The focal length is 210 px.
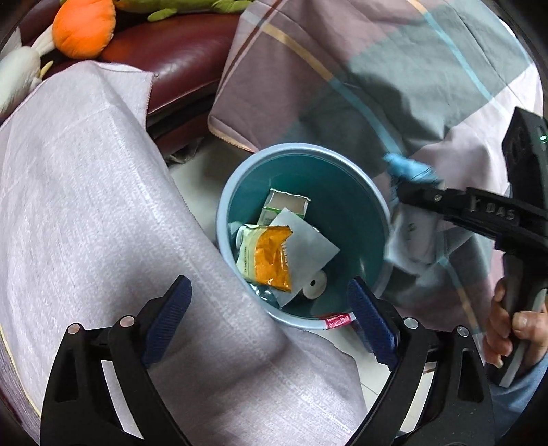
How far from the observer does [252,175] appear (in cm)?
26.8

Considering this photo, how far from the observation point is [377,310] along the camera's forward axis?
0.076 m

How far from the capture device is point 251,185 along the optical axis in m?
0.290

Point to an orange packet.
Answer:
(274, 257)

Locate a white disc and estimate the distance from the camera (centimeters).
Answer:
(313, 283), 34.0 centimeters

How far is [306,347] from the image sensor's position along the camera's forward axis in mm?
215

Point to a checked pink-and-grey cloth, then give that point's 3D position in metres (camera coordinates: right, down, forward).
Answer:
(377, 86), at (0.138, -0.174, 0.200)

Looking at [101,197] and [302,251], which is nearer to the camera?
[101,197]

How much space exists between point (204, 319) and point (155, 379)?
0.060 meters

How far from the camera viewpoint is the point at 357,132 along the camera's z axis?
272 millimetres

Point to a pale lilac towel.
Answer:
[86, 206]

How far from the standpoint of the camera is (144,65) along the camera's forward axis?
12.07 inches

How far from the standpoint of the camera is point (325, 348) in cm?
22.7

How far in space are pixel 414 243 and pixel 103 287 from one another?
238mm

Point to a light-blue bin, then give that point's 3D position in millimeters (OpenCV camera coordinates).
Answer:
(301, 149), at (45, -99, 270)

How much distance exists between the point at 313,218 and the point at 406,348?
351mm

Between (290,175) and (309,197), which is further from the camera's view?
(309,197)

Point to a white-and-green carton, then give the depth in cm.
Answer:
[284,206], 34.2 cm

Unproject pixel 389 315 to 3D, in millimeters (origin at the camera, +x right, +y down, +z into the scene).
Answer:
(51, 39, 71)

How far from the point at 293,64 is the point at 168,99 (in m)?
0.282

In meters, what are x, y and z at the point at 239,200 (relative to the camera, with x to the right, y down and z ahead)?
(-0.039, -0.031, 0.286)

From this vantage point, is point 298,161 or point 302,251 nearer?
point 298,161

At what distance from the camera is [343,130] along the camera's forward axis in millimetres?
285
